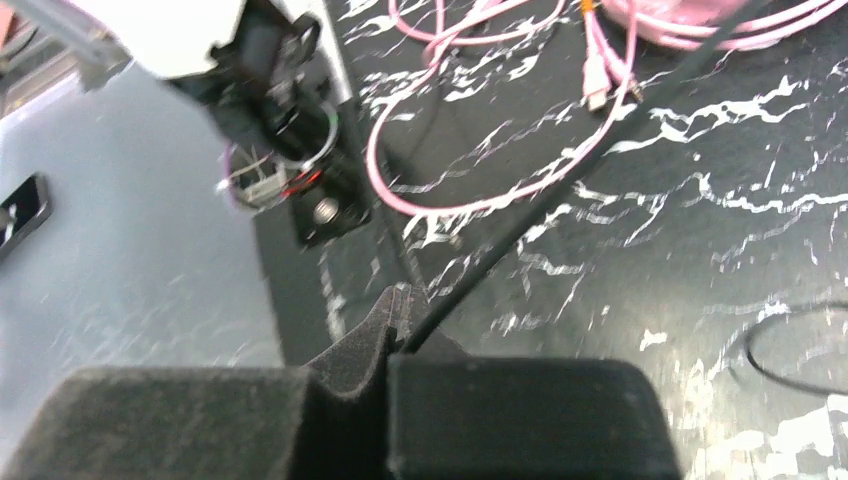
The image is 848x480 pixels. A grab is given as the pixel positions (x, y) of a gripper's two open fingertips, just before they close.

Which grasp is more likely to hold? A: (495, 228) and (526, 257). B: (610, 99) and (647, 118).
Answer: A

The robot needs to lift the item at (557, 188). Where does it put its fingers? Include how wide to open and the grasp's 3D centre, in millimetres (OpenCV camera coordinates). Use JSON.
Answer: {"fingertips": [[516, 208], [548, 232]], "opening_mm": 30, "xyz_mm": [77, -17, 309]}

